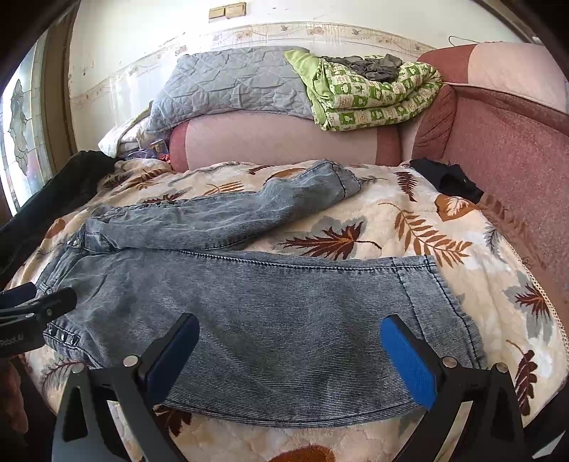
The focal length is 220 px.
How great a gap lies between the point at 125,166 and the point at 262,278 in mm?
762

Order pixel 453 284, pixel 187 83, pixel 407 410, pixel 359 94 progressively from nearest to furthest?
pixel 407 410
pixel 453 284
pixel 359 94
pixel 187 83

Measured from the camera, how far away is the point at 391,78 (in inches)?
16.43

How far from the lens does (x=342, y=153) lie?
596 millimetres

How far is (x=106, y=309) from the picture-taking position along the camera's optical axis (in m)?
0.176

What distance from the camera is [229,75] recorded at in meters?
0.504

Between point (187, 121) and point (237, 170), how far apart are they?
31.8cm

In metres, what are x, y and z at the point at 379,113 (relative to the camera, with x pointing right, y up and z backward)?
(0.258, 0.385, -0.487)

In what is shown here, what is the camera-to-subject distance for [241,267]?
24.8 centimetres

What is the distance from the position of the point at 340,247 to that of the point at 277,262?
87 mm

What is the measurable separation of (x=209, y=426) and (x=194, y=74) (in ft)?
2.917

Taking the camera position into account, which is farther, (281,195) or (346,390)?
(281,195)

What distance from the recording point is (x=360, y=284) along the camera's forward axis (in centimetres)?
21.6

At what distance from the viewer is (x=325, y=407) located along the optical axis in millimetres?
126

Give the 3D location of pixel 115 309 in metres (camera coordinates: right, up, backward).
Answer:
(-0.191, -0.065, -0.181)

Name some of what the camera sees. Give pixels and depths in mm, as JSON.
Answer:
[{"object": "grey quilt", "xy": [231, 81], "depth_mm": 499}, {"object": "green patterned blanket", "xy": [373, 96], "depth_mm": 433}]

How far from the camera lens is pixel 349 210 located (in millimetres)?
351

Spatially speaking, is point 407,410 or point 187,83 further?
point 187,83
